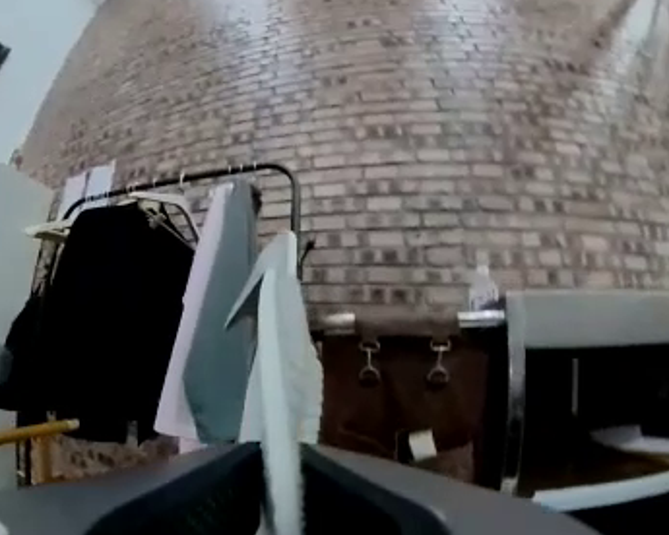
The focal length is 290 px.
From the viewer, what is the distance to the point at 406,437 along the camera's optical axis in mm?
399

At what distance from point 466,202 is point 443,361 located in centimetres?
70.3

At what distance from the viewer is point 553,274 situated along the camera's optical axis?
0.86m

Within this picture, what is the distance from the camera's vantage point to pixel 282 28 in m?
1.38

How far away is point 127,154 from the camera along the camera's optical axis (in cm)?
127.2

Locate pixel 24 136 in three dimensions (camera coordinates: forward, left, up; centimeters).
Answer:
(165.7, 273.2, 129.5)

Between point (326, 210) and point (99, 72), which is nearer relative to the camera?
point (326, 210)

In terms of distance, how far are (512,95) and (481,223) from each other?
0.64 metres

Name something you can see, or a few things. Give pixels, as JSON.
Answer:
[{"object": "cart", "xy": [646, 326]}, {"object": "slipper", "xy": [278, 384]}]

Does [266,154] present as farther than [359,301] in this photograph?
Yes

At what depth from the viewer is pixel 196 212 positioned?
3.533ft

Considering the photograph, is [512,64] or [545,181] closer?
[545,181]

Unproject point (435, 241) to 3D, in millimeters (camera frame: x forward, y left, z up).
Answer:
(936, -322, 85)

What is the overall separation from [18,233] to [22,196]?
22.0 cm

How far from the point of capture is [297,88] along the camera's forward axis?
1.21m

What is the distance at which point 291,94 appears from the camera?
1201 mm

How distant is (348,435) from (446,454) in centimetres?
15.7

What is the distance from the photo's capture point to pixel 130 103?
140.3cm
